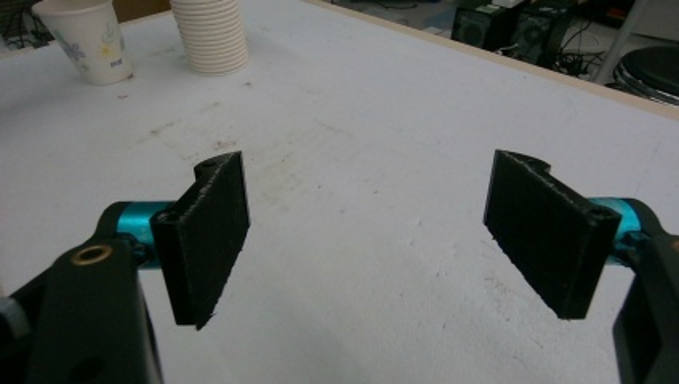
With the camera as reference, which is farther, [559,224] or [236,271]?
[236,271]

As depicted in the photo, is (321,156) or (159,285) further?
(321,156)

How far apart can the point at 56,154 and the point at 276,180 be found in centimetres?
20.6

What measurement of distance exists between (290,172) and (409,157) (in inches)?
3.99

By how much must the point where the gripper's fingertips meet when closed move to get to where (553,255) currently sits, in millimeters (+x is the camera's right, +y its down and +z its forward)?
(42, 9, -30)

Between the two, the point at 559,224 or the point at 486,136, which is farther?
the point at 486,136

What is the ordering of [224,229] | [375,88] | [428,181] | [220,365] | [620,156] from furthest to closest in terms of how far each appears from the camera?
[375,88], [620,156], [428,181], [220,365], [224,229]

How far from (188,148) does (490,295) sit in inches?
10.61

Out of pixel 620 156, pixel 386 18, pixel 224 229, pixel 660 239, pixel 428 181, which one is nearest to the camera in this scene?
pixel 660 239

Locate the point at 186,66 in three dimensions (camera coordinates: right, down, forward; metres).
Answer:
(-0.191, -0.157, 0.435)

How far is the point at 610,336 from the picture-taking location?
0.188 meters

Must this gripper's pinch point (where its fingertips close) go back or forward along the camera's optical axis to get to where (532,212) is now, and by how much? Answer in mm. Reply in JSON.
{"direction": "back", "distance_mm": 23}

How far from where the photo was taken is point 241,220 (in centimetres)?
10.8

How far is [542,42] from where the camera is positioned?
1.468 m

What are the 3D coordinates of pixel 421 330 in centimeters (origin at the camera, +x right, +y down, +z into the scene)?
(4.6, 7.7, 19.2)

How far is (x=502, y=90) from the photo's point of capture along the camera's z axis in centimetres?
38.0

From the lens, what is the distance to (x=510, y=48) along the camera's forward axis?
5.153 ft

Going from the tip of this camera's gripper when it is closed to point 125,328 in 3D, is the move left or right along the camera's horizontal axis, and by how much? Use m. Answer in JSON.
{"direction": "left", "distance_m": 0.040}

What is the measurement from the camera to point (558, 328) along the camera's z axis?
0.192 meters

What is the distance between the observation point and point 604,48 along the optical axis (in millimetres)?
1933

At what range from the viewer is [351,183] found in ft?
0.908

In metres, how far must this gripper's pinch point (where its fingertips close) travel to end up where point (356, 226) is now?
0.134

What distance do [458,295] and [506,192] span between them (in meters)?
0.124

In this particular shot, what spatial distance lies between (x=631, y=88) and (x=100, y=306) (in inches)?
47.03

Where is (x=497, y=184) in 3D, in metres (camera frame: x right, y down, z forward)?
(0.049, -0.002, 0.108)

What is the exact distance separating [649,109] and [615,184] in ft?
0.482

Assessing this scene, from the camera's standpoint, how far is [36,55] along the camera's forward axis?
18.21 inches
